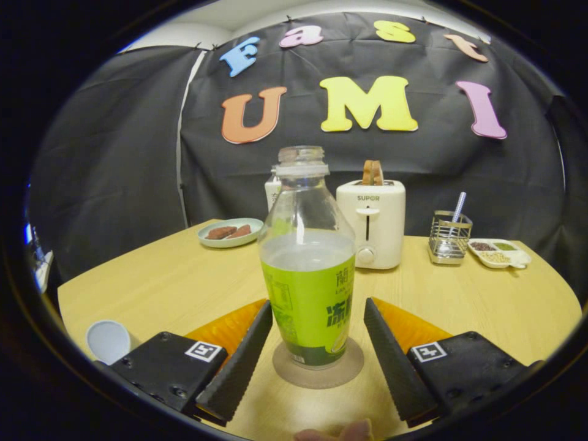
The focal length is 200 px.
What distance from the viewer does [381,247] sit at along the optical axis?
31.9 centimetres

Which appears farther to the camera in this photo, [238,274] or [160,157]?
[160,157]

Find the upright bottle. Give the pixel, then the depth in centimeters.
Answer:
[307, 275], 10.5 centimeters

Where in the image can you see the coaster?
[319, 374]

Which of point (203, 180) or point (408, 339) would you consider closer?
point (408, 339)

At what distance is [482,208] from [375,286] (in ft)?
1.76

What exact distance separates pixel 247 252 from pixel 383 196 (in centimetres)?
33.8

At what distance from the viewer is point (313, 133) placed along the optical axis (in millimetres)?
620

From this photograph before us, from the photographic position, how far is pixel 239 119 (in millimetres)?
718

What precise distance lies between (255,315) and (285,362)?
0.10 metres

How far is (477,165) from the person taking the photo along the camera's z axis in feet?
1.33

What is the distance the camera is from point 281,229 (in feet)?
0.37

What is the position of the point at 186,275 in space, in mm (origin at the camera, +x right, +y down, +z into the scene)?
(-237, 131, 365)

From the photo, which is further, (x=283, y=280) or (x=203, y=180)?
(x=203, y=180)

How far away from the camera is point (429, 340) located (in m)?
0.07

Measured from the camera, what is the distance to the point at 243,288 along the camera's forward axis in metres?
0.32

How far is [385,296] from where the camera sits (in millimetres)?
262

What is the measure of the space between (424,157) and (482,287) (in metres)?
0.48

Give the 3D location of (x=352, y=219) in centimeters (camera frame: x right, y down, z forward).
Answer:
(10.0, -0.2, 33.0)
